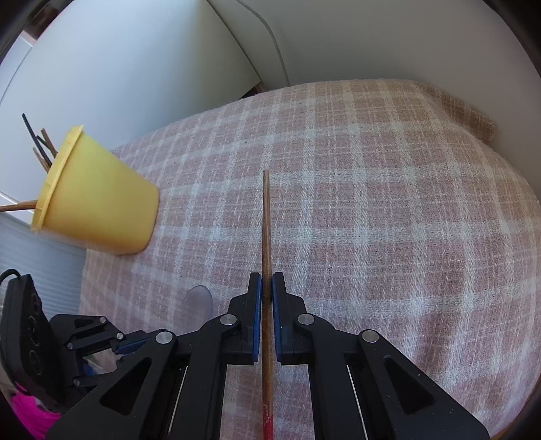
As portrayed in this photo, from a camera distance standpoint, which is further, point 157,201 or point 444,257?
point 157,201

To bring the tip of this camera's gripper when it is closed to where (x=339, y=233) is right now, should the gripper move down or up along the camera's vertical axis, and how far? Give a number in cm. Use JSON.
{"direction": "up", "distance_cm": 3.1}

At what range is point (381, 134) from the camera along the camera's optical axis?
139 millimetres

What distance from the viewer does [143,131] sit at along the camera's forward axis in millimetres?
359

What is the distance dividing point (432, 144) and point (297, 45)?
0.271 meters

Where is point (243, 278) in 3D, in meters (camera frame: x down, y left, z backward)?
(0.040, 0.018, -0.151)

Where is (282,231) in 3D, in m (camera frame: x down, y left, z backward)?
(0.005, -0.011, -0.149)

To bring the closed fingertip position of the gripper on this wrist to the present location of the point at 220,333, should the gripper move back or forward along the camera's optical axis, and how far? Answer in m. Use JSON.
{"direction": "back", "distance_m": 0.059}

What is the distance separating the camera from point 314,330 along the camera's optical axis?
2.82 inches

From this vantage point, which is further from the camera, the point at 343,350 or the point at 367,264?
the point at 367,264

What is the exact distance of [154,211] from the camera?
0.211 m

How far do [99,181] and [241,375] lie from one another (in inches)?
7.90

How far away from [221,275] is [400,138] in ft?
0.592

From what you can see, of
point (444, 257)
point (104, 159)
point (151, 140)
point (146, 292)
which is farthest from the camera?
point (151, 140)

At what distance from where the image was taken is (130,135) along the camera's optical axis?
34.3cm

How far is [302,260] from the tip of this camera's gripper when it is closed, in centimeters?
2.7

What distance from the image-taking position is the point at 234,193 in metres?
0.179

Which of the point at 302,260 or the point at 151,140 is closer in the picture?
the point at 302,260

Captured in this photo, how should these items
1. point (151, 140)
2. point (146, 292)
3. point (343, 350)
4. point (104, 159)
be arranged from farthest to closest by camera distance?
1. point (151, 140)
2. point (146, 292)
3. point (104, 159)
4. point (343, 350)

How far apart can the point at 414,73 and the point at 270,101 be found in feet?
0.580

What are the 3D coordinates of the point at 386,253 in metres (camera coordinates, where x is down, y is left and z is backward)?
(0.018, -0.075, -0.115)

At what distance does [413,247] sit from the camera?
0.107 m

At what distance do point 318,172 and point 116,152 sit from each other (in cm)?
41.6

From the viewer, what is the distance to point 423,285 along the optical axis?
0.319ft

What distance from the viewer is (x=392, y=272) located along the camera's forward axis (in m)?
0.109

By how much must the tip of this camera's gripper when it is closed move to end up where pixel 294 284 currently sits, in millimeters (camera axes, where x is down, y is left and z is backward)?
(3, -17, -5)

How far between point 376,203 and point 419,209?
3.2 centimetres
